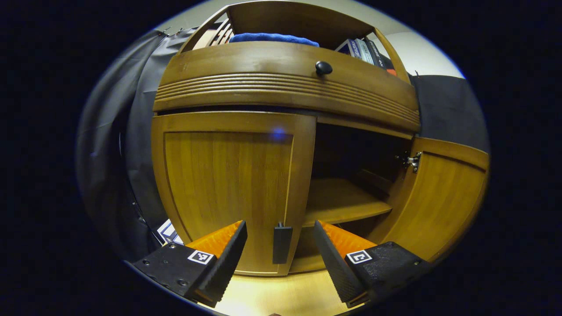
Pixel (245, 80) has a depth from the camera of 0.16 metres.
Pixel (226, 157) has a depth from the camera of 0.18 metres.
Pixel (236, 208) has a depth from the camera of 0.21 metres.
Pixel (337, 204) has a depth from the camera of 0.31 metres.
